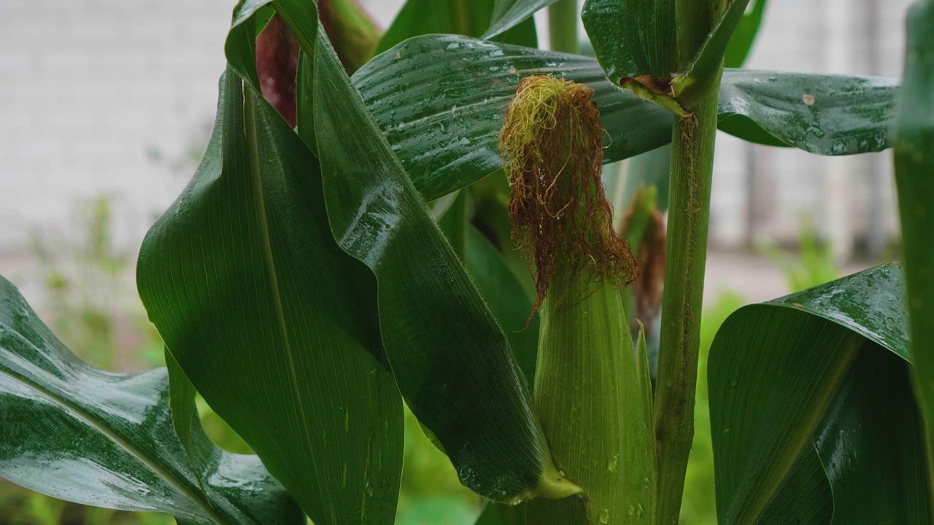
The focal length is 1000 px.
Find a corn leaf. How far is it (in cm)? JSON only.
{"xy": [484, 76], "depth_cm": 53.2}
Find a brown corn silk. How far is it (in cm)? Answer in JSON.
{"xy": [560, 184], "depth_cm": 47.9}
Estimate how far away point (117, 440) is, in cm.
57.3
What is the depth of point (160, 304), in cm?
48.1
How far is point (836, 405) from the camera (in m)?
0.532
